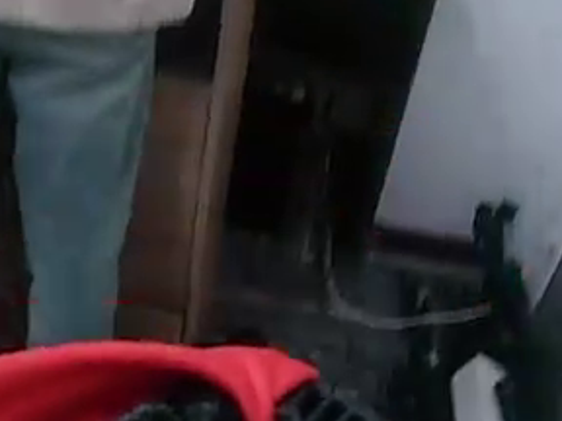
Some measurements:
How far into the scene is pixel column 118, row 8, counting from the camera in feet?
About 3.2ft
Does the gap between the lens and pixel column 79, row 316 exceed 10ft? Yes or no?
No
What's the difference between how far pixel column 326, row 153 is and how far pixel column 182, row 303 is from the camera in feet?
About 1.0ft
Could you estimate how far pixel column 377, row 199 is from the camera in feet?
About 5.9ft
